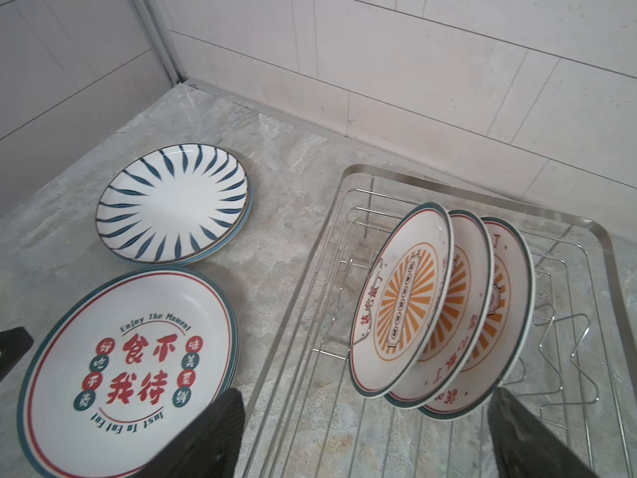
Q: Suppose you stand behind the camera facing the same way. Which shoulder, right or left, is the blue-striped plate at <173, 206> closer to?
1) left
2) right
A: 1
Q: After spinning the image half a turn, is the blue-striped plate at <173, 206> on the left-hand side?
1) yes
2) no
A: 2
